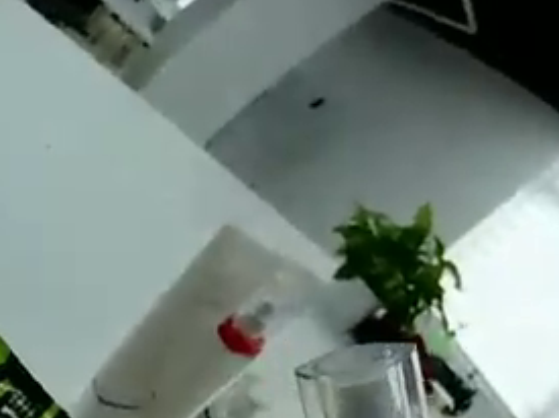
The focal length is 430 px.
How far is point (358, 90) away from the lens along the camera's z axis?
10.824ft

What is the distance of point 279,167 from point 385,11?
1.863 m

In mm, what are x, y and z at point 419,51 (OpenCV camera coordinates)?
(1064, -1332, 3241)

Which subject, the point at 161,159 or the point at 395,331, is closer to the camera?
the point at 161,159

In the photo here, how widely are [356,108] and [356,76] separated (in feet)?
1.193

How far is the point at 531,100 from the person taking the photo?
2.569 meters

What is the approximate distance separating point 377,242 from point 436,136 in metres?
1.972

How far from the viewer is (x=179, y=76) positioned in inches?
106.47

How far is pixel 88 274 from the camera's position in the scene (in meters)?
0.411

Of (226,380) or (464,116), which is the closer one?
(226,380)

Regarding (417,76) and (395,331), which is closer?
(395,331)

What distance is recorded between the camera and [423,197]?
2633mm

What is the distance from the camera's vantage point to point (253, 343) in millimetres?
290

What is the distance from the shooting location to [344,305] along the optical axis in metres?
1.106

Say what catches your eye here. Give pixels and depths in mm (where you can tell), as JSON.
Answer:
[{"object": "red-collared clear bottle", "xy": [236, 339]}, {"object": "tall white tube", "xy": [173, 341], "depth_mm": 259}, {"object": "potted plant", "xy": [393, 254], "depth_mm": 1078}]

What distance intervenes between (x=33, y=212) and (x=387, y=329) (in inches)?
36.21

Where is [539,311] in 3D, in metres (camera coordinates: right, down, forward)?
(1.397, 0.520, 1.967)

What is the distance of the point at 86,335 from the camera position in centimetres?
34.3
